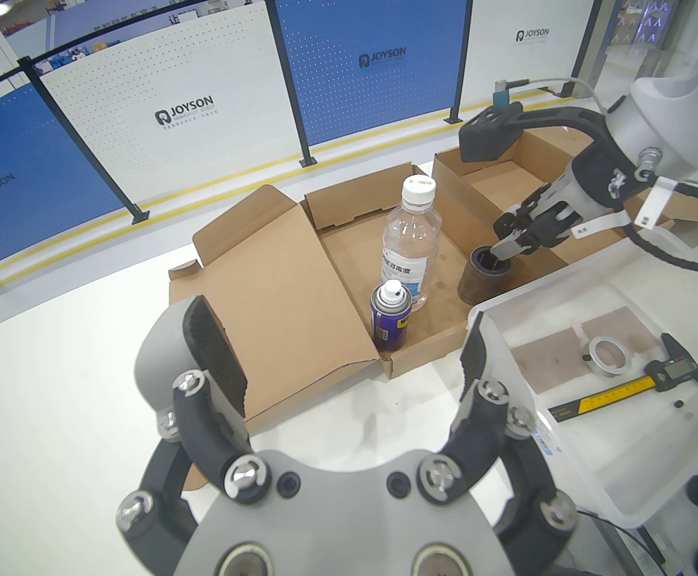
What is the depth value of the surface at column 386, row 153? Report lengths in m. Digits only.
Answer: 2.250
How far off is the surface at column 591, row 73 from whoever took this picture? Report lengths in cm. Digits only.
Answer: 241.4
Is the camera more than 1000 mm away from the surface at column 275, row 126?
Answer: yes
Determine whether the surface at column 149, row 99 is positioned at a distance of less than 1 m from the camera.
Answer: no
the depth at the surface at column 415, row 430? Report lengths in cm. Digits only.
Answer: 28.4
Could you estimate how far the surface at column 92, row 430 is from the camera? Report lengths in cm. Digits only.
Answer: 31.2
